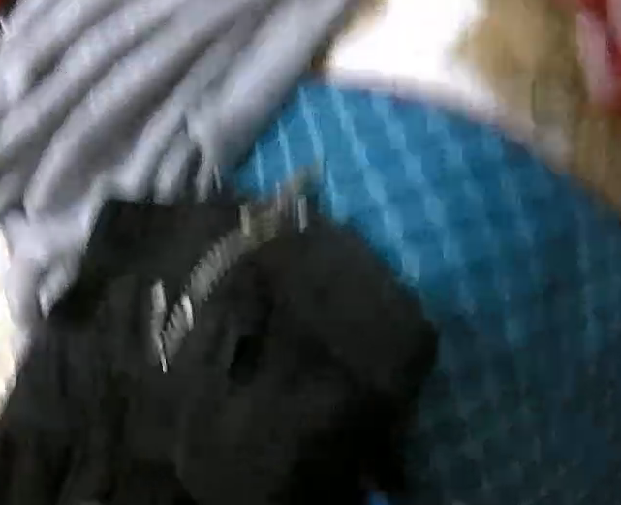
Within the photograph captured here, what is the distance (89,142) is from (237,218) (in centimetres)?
7.0

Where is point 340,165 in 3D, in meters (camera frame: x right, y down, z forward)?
(0.009, -0.025, 0.214)

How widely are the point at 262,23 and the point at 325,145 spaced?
51 millimetres

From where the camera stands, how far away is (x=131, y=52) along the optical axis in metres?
0.244

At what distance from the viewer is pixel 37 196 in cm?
26.2

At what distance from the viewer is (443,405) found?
0.190m

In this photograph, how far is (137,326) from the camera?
0.216m

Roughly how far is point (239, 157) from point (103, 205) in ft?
0.162

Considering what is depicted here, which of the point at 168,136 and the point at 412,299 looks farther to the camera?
the point at 168,136

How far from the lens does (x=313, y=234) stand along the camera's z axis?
0.203m

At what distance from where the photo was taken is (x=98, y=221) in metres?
0.244

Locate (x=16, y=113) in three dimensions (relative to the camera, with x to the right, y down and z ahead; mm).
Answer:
(-106, -52, 253)

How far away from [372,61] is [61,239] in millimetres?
132

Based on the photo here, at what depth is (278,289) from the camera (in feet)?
0.642

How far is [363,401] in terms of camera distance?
0.171m

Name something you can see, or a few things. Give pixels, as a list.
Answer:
- pants [273, 363]

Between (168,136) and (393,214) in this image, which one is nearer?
(393,214)
